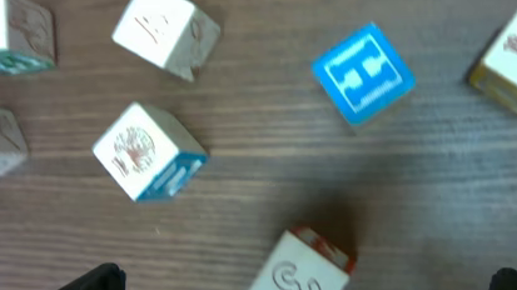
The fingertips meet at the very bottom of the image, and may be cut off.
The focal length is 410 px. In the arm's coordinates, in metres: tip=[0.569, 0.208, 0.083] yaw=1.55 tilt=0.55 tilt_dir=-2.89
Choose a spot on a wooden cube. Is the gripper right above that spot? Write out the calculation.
Wooden cube: pixel (302, 279)
Going straight down, the gripper lands at: (349, 237)
Offset right in the image ≈ -0.016 m
Offset up in the image ≈ -0.011 m
Image right, in the arm's axes = (cos(yaw), sin(yaw)) = (cos(1.55), sin(1.55)) = (0.021, 1.000)
Image up, in the arm's axes = (-sin(yaw), cos(yaw)) = (-1.000, 0.021)
Move = offset right * image right + offset up * image up = -0.016 * (0.021, 1.000) + (-0.011) * (-1.000, 0.021) = (0.011, -0.016) m
Target = tip + move = (0.569, 0.208) + (0.011, -0.016) = (0.580, 0.192) m
Length of the move = sqrt(0.011^2 + (-0.016)^2) = 0.019 m
Lined up (within 0.02 m)? 0.019 < 0.02, so yes
